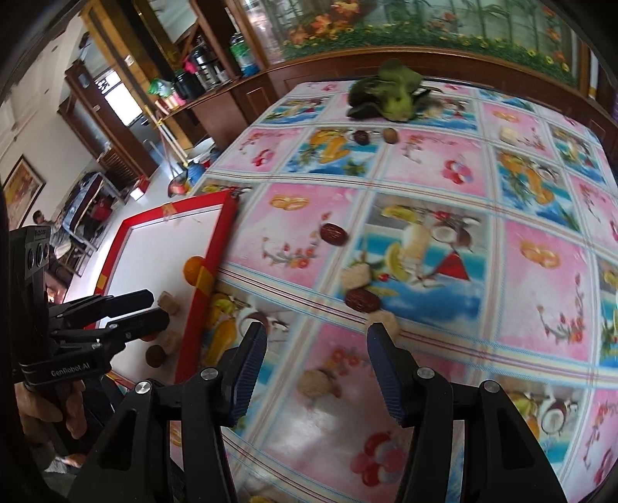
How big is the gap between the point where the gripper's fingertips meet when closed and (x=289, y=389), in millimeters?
79

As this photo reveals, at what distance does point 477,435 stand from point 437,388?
0.023 meters

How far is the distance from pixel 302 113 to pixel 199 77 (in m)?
1.448

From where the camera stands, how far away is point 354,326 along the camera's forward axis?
0.185 metres

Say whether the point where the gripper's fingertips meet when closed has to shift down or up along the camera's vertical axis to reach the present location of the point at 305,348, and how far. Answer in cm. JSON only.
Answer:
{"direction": "down", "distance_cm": 3.0}

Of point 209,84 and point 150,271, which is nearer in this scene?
point 150,271

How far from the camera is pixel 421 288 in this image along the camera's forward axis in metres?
0.183

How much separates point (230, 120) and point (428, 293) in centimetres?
161.5

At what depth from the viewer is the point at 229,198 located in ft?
0.916

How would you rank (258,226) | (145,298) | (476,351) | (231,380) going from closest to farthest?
1. (231,380)
2. (476,351)
3. (145,298)
4. (258,226)

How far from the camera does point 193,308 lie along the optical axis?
208mm

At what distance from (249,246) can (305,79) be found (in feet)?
4.189

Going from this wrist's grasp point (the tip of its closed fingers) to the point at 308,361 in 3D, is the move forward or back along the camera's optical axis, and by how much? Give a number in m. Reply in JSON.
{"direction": "forward", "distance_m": 0.052}

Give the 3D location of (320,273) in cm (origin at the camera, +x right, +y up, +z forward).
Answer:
(0.5, -0.7, 21.8)

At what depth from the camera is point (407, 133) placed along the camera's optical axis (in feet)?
0.954

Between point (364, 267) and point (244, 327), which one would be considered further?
point (244, 327)

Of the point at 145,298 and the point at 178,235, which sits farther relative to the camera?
the point at 178,235

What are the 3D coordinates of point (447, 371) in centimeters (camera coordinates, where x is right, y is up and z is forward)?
(9.8, -7.7, 14.4)

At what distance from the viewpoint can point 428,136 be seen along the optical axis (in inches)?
10.91

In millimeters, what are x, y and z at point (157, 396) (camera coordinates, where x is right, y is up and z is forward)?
(-57, -46, 62)

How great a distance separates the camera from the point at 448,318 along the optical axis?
16.4 cm

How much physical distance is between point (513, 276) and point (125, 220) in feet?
1.855

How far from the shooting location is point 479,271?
0.172 m

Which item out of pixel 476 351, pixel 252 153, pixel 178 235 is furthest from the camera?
pixel 252 153

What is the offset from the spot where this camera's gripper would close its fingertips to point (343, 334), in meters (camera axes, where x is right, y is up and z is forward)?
(0.021, -0.018, 0.055)

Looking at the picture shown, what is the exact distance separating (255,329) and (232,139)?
5.626 ft

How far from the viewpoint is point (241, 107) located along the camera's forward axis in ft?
3.862
